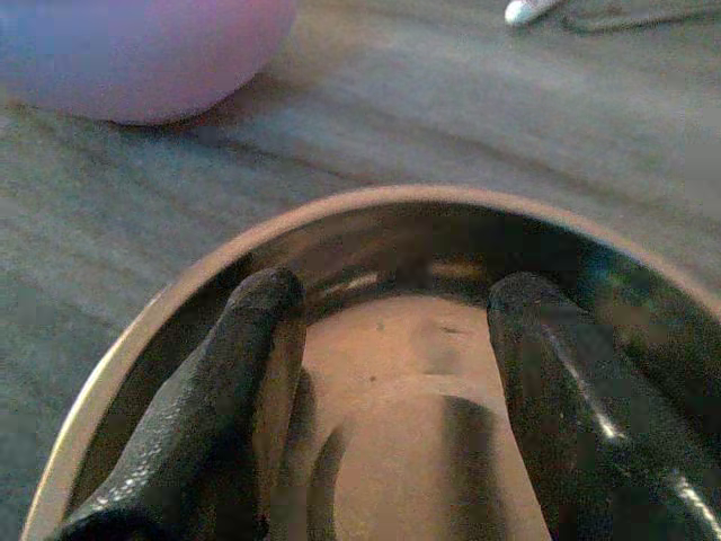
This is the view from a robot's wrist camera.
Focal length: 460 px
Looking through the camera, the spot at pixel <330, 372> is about 11.6cm away.
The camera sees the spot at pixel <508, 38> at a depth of 22.8cm.
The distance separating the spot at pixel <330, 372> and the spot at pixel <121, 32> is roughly 10.6cm.
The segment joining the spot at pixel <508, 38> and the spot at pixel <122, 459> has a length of 24.3cm.
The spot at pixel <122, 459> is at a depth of 5.6cm.
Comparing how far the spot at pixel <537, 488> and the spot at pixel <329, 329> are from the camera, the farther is the spot at pixel <329, 329>.
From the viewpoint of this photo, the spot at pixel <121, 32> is 12.2cm away.
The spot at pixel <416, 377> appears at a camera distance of 11.5cm.
